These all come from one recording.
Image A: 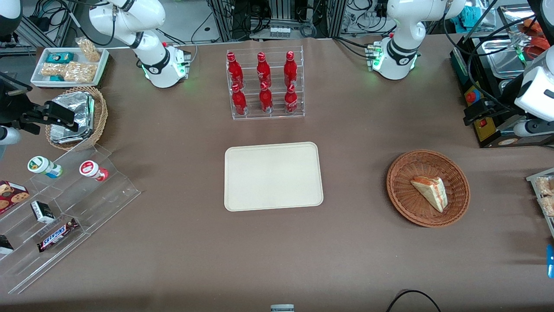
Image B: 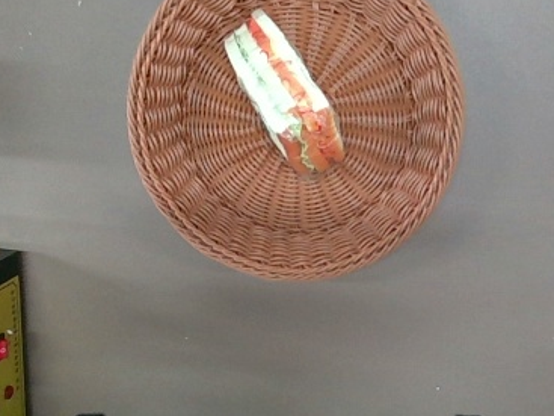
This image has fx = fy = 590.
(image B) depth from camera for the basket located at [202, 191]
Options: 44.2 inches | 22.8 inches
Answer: 22.8 inches
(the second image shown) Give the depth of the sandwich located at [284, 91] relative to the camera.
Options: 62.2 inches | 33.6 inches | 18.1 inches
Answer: 18.1 inches
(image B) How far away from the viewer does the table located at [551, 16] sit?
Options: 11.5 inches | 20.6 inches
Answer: 20.6 inches
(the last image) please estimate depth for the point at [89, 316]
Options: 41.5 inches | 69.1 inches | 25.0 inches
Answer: 25.0 inches
